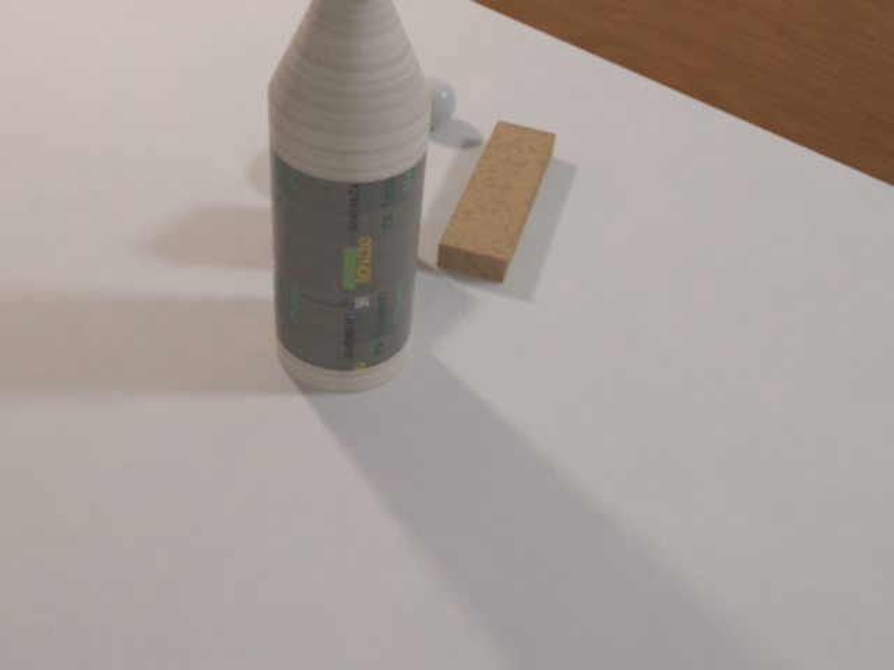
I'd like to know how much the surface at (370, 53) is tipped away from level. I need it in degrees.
65°
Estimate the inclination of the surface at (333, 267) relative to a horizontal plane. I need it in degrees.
90°
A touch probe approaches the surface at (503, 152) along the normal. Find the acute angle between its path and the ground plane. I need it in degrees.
90°
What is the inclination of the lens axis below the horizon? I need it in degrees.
44°
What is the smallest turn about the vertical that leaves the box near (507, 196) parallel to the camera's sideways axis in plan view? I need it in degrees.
74°
